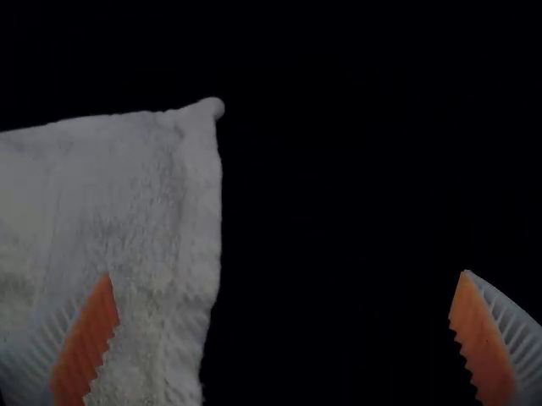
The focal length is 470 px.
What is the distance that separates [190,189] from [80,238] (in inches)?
2.18

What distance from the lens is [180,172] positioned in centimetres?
19.2

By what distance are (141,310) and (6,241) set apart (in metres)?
0.086

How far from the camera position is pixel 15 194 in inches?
7.91

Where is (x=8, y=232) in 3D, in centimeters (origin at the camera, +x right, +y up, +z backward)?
(-13.2, -1.0, -19.5)

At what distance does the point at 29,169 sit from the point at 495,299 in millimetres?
212

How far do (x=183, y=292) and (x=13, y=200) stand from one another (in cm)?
10.7

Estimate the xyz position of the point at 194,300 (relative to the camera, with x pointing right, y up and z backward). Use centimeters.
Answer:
(-3.1, -3.4, -17.3)

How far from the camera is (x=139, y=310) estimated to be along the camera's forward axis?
17.4 centimetres

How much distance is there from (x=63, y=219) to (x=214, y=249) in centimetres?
7.6

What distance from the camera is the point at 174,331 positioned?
0.168 m

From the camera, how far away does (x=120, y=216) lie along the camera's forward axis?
189 millimetres

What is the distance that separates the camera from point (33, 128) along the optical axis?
21.6cm

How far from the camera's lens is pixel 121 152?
20.0 centimetres

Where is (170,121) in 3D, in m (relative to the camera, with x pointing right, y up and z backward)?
(-0.047, 0.040, -0.201)

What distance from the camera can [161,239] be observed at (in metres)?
0.183

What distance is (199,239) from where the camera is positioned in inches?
7.13

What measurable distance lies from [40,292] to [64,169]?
2.37 inches
